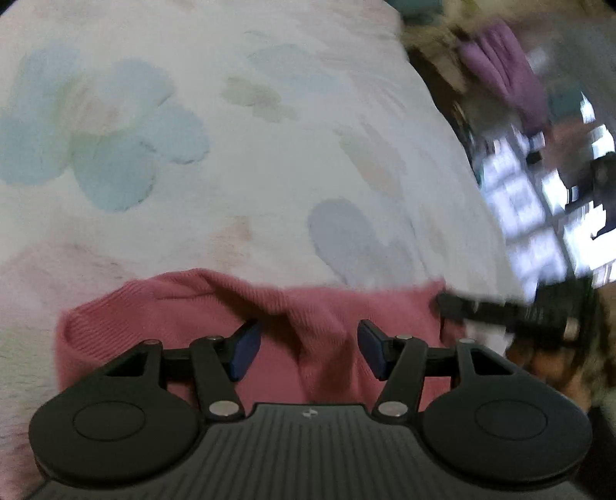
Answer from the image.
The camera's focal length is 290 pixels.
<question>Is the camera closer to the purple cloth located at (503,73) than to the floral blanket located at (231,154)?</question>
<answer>no</answer>
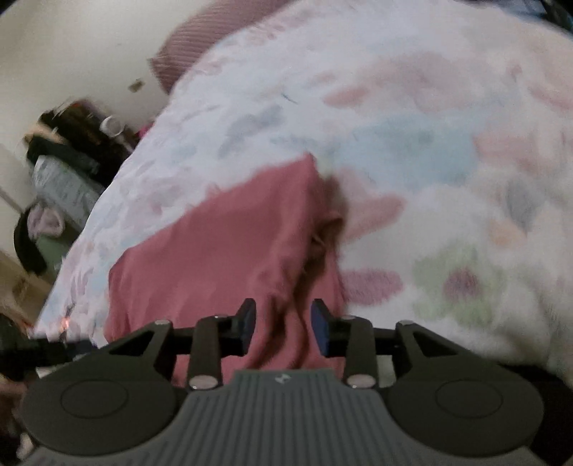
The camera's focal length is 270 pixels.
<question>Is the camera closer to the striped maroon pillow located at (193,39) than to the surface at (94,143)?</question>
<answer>yes</answer>
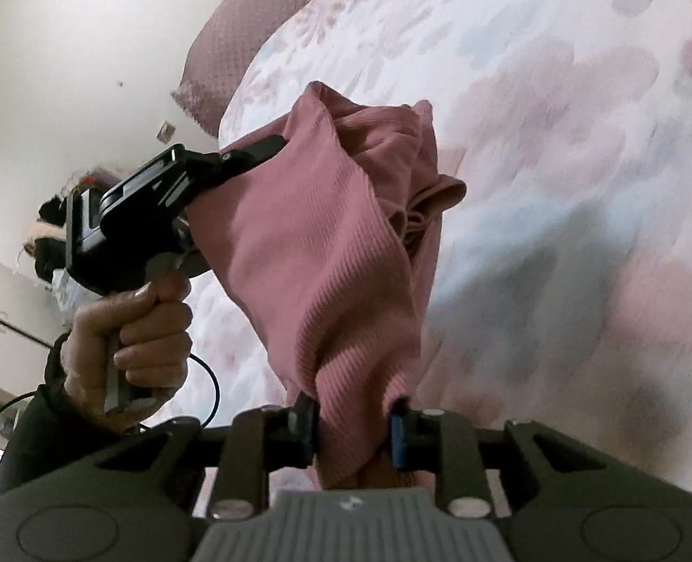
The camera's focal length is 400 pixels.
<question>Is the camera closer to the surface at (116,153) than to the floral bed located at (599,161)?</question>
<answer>no</answer>
